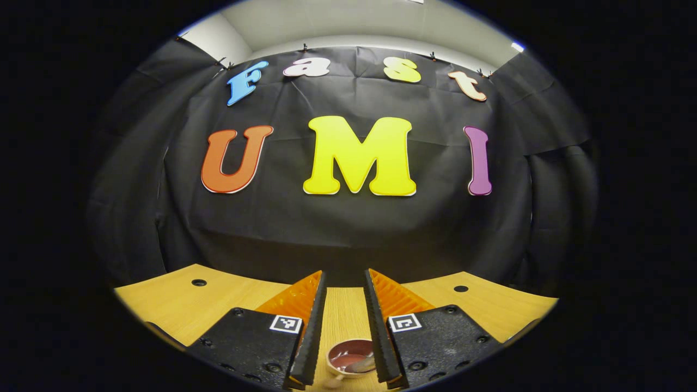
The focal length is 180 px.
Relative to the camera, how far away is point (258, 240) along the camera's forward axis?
462mm

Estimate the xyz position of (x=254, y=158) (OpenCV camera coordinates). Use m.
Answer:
(-0.307, -0.156, 0.502)

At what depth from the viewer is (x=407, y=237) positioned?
19.79 inches

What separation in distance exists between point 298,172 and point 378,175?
0.24 meters

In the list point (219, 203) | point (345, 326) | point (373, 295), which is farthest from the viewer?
point (219, 203)

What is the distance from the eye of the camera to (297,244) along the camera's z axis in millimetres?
473

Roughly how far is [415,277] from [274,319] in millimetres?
578

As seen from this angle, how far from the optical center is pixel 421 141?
1.715 ft

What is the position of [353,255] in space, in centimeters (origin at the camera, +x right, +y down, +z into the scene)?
(1.9, 18.4, 48.7)

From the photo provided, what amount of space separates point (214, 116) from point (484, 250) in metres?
1.28

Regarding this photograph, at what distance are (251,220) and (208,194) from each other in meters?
0.20

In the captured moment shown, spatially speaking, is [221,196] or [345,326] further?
[221,196]

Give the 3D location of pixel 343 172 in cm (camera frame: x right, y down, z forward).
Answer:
(-0.9, -9.2, 50.4)

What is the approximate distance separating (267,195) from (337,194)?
0.697 feet

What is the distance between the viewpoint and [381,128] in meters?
0.52

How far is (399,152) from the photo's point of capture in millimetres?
515

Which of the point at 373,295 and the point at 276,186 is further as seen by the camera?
the point at 276,186

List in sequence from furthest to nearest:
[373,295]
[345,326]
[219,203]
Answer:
[219,203] → [345,326] → [373,295]

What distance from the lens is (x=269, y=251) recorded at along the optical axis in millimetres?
463

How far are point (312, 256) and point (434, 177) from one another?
1.554ft

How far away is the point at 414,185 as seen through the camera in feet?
1.68

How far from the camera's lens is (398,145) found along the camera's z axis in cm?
51.6

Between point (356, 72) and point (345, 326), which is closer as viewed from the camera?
point (345, 326)
